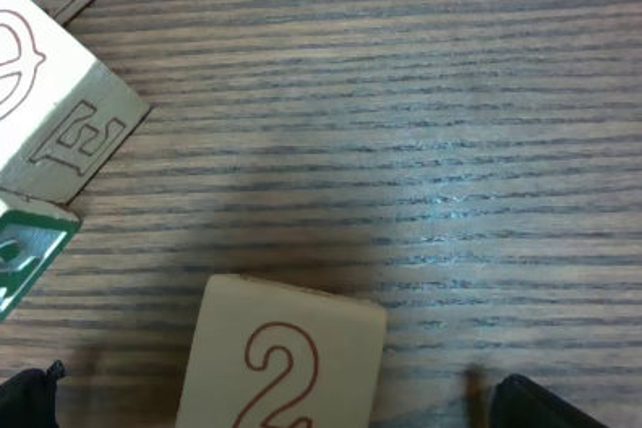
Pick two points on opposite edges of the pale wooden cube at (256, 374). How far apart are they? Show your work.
True size ≈ 2.9 cm
Endpoints: (190, 361), (371, 399)
Size in pixels = √((371 − 190)² + (399 − 361)²) = 185 px
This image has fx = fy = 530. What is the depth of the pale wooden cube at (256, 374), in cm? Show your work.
Depth = focal length × true size ÷ size in pixels = 530 × 2.9 ÷ 185 = 8.3 cm
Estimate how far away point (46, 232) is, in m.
0.110
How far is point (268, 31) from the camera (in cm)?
12.3
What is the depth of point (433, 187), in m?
0.115
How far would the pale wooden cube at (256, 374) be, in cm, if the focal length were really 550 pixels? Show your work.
Depth = focal length × true size ÷ size in pixels = 550 × 2.9 ÷ 185 = 8.6 cm
